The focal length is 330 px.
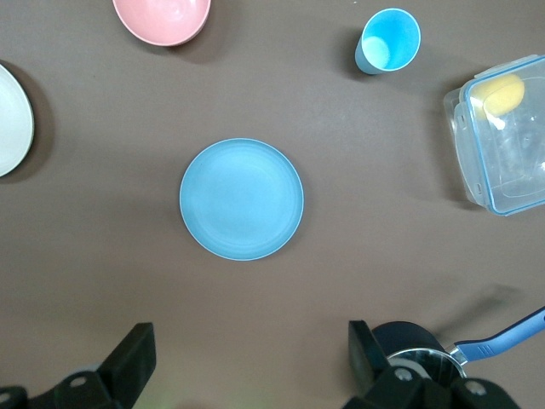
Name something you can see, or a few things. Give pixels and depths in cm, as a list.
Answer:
- light blue plate (242, 198): 54.9 cm

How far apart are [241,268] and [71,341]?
347 mm

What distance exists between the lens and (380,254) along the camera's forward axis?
57.5 centimetres

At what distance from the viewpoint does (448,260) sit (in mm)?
578

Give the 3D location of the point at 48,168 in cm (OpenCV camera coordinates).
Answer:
(-37.6, -6.2, 54.2)

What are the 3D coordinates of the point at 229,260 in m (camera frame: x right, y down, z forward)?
(-0.078, 0.095, 0.574)

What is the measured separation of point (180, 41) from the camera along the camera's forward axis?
0.462m

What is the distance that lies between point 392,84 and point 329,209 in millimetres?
224

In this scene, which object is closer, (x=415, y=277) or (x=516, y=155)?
(x=516, y=155)

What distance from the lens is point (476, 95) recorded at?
18.31 inches

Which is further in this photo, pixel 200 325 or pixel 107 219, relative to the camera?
pixel 200 325

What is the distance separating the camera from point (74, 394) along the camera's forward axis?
97 mm

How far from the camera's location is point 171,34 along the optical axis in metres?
0.491

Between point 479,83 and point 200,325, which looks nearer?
point 479,83

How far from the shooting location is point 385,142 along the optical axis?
0.540 meters

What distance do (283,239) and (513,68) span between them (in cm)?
41.5

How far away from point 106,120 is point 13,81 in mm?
144

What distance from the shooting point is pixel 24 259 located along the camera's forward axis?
0.571 m
